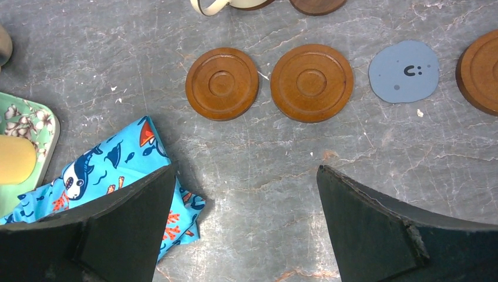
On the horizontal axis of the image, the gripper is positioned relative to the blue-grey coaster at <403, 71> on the left.
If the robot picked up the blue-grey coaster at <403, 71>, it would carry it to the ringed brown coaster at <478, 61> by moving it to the right in the frame.
